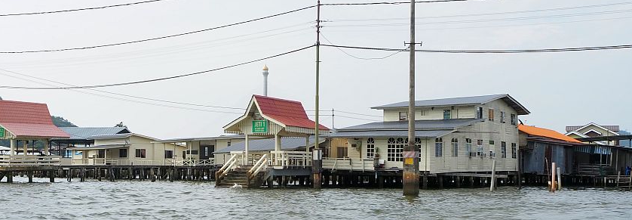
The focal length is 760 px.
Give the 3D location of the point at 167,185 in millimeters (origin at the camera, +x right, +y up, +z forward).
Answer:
(-10265, -5198, 52560)

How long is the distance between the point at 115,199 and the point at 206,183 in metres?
18.1

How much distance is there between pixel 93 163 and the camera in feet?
243

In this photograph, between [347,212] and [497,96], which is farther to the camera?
[497,96]

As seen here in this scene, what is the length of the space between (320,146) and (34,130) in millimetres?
19252

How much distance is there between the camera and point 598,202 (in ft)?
117

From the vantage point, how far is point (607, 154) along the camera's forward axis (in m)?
58.3

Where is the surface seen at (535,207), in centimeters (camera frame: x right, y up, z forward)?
(921, -409, 3186)

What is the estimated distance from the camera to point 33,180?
2410 inches

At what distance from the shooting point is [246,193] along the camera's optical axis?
125ft

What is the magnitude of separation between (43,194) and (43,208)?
358 inches

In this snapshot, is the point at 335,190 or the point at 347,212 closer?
the point at 347,212

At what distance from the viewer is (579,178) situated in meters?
59.9

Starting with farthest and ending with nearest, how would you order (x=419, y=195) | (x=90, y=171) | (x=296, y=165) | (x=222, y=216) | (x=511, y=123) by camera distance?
(x=90, y=171), (x=511, y=123), (x=296, y=165), (x=419, y=195), (x=222, y=216)

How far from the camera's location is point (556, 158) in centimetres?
5715

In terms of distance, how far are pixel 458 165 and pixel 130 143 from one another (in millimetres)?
38063

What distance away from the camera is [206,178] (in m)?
71.3

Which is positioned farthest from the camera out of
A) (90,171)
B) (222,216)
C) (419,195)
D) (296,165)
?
(90,171)

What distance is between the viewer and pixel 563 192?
1797 inches

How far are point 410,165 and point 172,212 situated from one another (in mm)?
10850

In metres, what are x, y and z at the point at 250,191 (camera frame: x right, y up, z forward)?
(-3.46, -4.27, 39.96)

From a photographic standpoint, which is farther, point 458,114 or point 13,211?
point 458,114

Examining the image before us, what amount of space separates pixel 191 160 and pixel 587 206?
129ft
